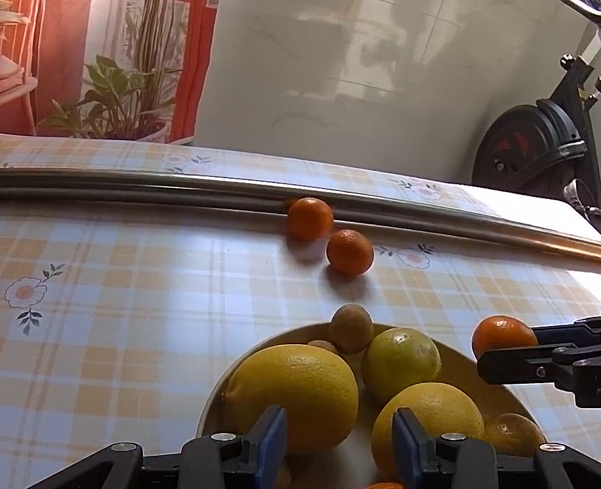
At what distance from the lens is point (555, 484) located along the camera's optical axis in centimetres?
6.6

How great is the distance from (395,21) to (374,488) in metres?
1.48

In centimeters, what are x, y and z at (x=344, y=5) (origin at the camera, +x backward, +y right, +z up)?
(-129.9, 12.2, 76.6)

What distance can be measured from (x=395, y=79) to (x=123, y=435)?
1490mm

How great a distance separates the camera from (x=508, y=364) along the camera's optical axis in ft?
0.68

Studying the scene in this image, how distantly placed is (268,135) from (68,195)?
1.21m

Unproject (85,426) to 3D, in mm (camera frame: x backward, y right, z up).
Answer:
(-205, -115, -90)

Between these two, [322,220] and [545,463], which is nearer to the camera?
[545,463]

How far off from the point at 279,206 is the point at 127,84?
0.78m

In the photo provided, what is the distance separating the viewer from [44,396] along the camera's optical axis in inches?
8.37

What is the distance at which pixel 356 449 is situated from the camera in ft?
0.74

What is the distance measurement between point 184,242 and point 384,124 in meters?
1.34

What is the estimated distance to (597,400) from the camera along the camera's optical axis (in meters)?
0.15

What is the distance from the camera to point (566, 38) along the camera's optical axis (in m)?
1.38

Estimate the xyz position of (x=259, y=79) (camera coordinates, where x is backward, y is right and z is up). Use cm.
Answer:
(-140.2, -13.8, 53.6)

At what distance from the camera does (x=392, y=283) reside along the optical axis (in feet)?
1.21

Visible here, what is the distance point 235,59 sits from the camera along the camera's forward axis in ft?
4.42

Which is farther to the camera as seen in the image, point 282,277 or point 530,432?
point 282,277

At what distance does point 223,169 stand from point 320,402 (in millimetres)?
335

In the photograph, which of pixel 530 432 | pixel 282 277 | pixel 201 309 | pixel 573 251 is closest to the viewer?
pixel 530 432

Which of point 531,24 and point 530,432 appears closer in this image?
point 530,432

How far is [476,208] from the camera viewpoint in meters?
0.54

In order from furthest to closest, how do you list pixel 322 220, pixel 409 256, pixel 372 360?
1. pixel 409 256
2. pixel 322 220
3. pixel 372 360
